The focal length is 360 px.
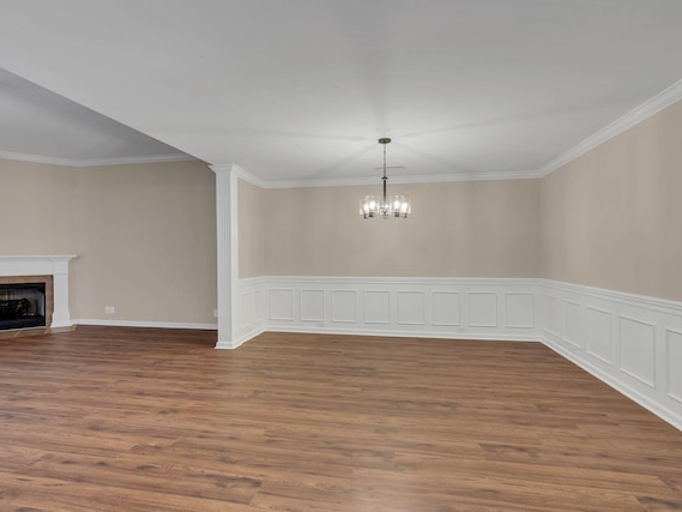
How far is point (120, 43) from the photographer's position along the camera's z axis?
2.21 metres

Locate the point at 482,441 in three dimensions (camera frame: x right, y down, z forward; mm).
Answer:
(1008, 1325, 2586)

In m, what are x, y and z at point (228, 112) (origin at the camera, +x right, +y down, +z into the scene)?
(-1.02, -1.30, 3.28)

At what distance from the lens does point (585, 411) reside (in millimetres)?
3090

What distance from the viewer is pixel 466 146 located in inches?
172

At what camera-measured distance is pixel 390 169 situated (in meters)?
5.54

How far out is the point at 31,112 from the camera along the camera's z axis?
4240mm

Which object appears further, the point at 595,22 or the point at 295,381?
the point at 295,381

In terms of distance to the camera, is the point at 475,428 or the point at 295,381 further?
the point at 295,381

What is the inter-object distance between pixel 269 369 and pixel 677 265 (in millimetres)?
3961

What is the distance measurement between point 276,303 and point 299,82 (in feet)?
14.4

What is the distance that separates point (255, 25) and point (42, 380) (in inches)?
166

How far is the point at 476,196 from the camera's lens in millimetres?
5824

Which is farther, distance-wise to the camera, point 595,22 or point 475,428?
point 475,428

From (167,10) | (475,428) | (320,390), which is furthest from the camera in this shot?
(320,390)

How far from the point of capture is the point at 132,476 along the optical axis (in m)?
2.20

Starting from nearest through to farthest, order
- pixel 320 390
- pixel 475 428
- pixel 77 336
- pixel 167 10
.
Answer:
pixel 167 10 → pixel 475 428 → pixel 320 390 → pixel 77 336

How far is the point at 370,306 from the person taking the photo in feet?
20.1

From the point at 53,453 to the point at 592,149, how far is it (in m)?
5.65

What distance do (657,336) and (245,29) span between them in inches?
154

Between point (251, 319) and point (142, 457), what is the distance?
3.50 metres

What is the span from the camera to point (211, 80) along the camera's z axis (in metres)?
2.69

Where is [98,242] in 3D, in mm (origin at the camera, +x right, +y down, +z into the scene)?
(-4394, -239, 6566)
